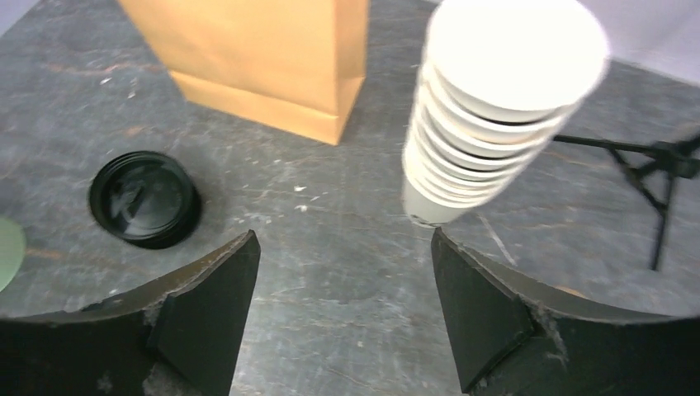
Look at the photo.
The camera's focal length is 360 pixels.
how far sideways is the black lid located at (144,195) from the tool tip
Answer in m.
left 0.203 metres

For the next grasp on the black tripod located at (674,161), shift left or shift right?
right

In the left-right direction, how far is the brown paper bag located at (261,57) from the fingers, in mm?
left 81 millimetres

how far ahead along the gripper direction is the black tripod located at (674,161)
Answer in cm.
about 17.3 centimetres

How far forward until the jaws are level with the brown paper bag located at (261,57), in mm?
about 235 millimetres

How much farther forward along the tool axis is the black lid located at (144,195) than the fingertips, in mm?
about 146 millimetres

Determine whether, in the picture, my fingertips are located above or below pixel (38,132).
below

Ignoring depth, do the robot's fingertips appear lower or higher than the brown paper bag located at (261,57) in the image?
lower

